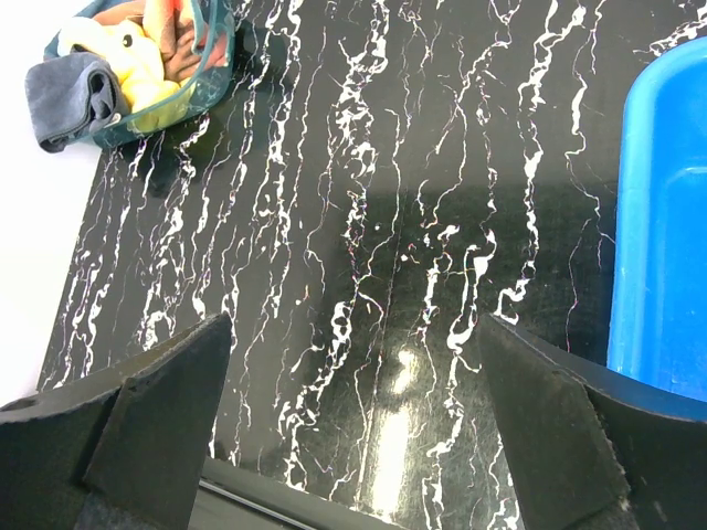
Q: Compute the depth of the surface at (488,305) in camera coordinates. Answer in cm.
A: 40.7 centimetres
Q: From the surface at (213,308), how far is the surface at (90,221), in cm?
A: 34.2 centimetres
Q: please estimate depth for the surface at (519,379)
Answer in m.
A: 0.113 metres
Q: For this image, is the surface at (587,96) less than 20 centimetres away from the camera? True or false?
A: false
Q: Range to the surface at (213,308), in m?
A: 0.561 metres
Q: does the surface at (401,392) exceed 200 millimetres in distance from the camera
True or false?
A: true
